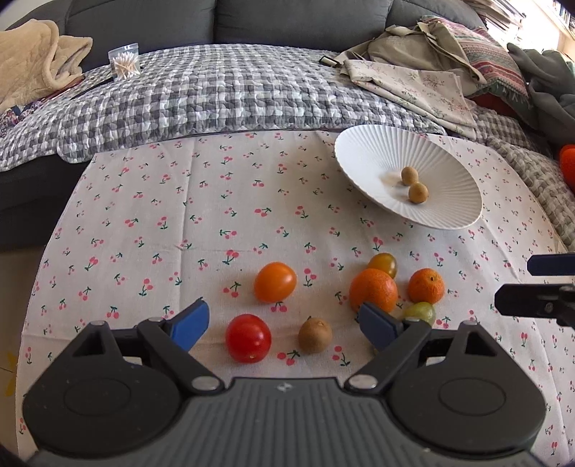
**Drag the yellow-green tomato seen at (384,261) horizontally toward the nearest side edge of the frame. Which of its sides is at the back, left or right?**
left

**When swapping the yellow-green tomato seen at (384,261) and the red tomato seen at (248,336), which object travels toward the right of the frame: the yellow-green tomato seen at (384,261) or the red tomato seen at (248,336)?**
the red tomato

